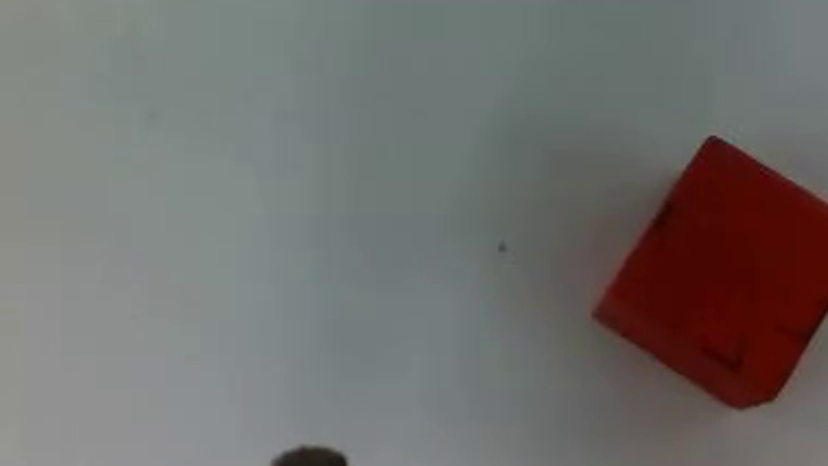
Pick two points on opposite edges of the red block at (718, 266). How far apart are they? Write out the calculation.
Actual size ≈ 4.8 cm
Edges: (650, 225), (817, 328)
Apparent size = √((817 - 650)² + (328 - 225)²) = 196 px
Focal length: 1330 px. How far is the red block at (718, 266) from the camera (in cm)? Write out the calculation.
Depth = focal length × actual size / apparent size = 1330 × 4.8 / 196 = 32.6 cm
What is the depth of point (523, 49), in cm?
41.0
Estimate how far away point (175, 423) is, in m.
0.39
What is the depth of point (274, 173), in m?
0.41
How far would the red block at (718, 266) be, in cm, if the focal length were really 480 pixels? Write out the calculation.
Depth = focal length × actual size / apparent size = 480 × 4.8 / 196 = 11.8 cm
